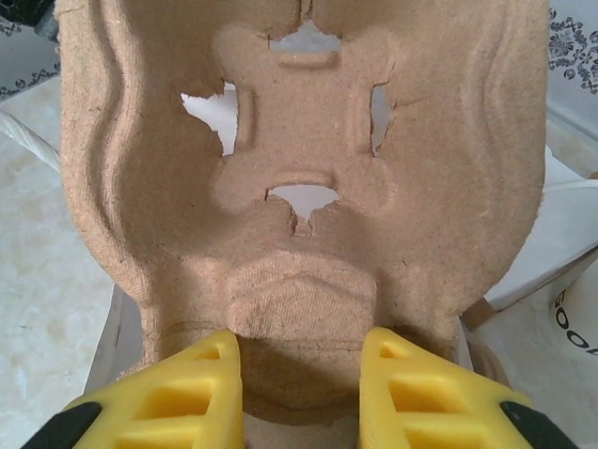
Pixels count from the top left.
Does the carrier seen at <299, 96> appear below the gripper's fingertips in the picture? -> no
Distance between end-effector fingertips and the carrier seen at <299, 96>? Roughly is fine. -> roughly 3 inches
